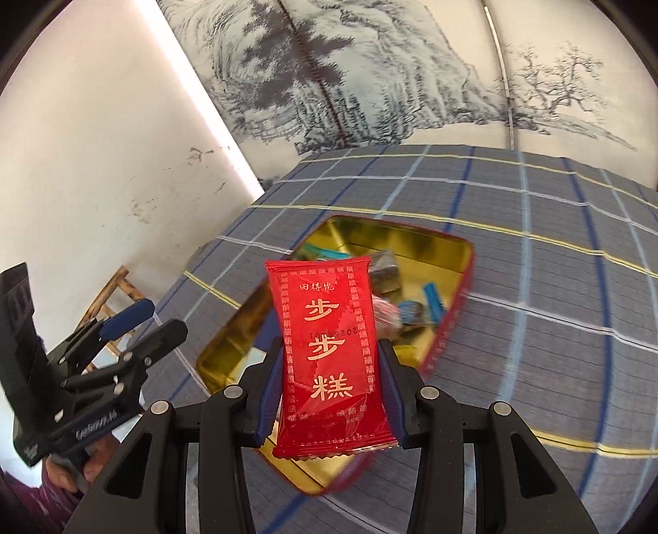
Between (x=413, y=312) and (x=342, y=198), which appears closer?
(x=413, y=312)

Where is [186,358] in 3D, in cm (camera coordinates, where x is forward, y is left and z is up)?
(29.4, 19.6, -10.9)

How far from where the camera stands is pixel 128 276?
2.483 ft

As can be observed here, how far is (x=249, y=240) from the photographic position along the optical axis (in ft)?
1.45

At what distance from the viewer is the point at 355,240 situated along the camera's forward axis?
310mm

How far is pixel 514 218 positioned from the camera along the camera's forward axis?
0.840 feet

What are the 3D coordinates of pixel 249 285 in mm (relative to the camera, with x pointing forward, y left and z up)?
(351, 116, -10)

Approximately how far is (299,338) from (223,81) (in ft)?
3.26

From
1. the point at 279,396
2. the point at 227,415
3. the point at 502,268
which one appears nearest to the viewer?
the point at 227,415

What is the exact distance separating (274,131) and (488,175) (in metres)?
0.73

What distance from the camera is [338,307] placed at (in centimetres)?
12.3

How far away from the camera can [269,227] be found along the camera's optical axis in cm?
44.7

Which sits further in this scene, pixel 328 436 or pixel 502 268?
pixel 502 268

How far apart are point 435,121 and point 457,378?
2.047ft

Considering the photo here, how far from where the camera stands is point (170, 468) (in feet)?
0.14

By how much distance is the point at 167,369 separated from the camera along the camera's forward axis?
29.1 cm

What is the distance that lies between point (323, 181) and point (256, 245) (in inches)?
8.09

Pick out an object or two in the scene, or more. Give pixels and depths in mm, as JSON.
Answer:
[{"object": "tin", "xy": [411, 242], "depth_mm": 253}, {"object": "red snack packet", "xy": [329, 353], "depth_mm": 109}]
